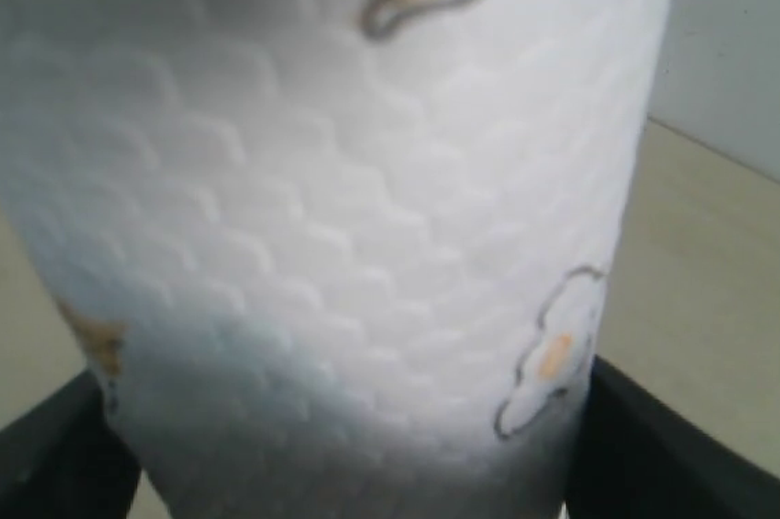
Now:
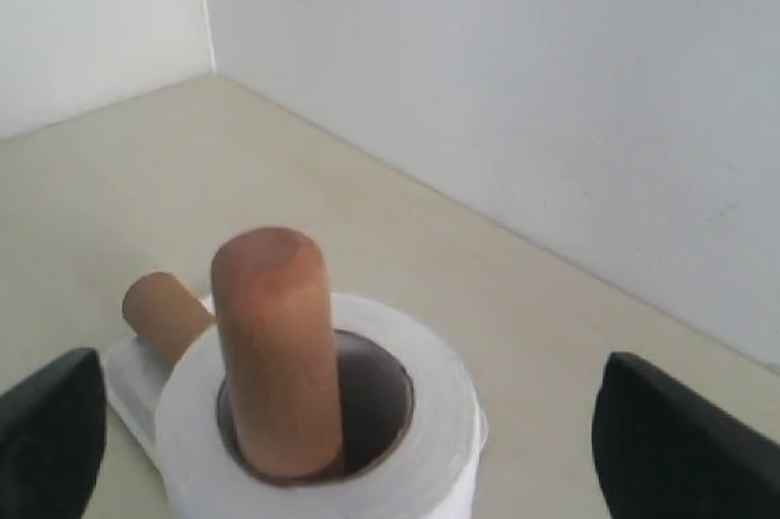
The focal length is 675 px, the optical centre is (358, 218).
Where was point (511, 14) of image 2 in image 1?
out of view
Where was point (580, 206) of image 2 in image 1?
[701, 72]
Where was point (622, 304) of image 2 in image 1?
[747, 190]
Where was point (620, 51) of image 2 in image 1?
out of view
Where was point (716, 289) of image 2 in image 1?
out of view
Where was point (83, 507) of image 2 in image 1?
on the gripper
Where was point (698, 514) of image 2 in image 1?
on the gripper
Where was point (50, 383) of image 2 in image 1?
on the gripper
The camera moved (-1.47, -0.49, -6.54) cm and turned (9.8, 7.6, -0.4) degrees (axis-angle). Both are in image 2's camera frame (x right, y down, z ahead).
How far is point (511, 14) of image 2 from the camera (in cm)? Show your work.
In image 1: out of view, so can't triangulate
Estimated depth: about 57.7 cm
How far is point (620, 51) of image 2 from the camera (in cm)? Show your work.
In image 1: out of view, so can't triangulate
Estimated depth: about 51.3 cm
